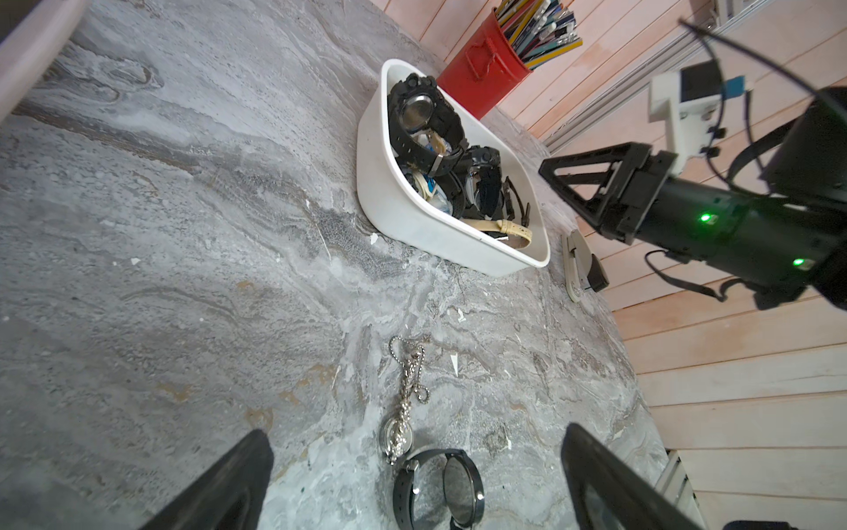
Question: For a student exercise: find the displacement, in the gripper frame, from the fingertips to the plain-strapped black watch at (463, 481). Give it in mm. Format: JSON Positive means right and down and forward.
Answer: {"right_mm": 33, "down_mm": 128, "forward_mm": 61}

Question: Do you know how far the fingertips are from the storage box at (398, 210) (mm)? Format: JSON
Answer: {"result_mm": 168}

